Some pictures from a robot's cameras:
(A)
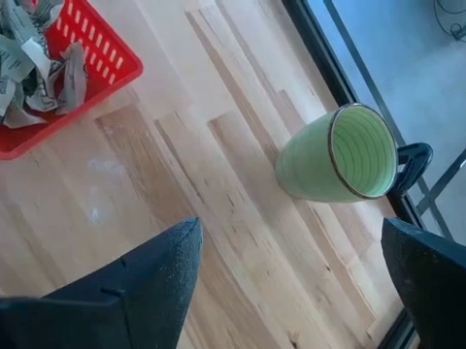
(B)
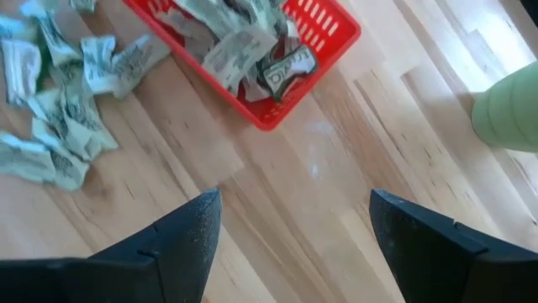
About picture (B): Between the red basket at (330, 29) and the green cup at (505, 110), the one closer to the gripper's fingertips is the red basket.
